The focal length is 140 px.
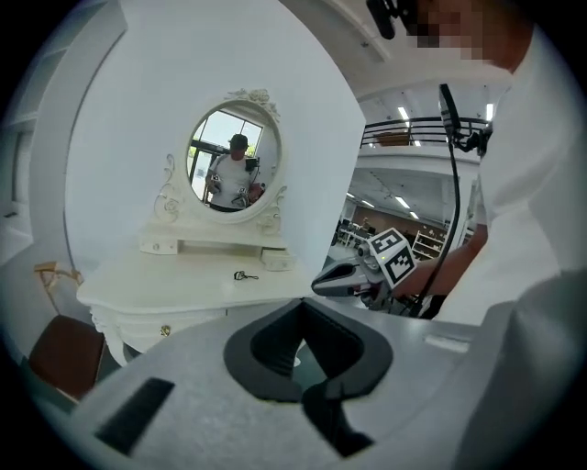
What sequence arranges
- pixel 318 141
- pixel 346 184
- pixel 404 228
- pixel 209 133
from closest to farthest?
pixel 209 133, pixel 318 141, pixel 346 184, pixel 404 228

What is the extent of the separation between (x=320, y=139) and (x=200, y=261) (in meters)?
1.01

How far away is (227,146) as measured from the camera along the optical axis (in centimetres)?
60.0

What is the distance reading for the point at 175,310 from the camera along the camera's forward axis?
28.5 centimetres

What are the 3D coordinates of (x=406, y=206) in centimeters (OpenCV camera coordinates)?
(437.6, -112.2, 459.0)

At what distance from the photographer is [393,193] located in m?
4.35

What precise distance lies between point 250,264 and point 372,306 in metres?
0.55

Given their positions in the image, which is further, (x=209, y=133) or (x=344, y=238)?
(x=344, y=238)

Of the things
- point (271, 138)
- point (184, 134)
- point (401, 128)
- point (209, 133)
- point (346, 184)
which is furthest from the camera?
point (401, 128)

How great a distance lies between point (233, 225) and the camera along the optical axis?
2.316ft

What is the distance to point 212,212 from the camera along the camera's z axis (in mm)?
628

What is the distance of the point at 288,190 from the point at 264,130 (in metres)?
0.38

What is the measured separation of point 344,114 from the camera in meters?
0.86

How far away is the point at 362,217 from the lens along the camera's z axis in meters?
5.54

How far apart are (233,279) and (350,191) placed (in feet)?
18.43

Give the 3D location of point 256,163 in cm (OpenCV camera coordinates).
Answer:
(-22.4, -39.4, 70.8)

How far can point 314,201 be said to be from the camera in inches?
38.90

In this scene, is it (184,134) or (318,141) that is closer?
(184,134)

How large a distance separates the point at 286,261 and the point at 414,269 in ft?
1.81

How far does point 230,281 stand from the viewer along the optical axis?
19.21 inches

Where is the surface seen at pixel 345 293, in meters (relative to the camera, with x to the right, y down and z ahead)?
(0.093, 0.112, 0.244)

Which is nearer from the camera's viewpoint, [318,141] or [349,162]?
[318,141]
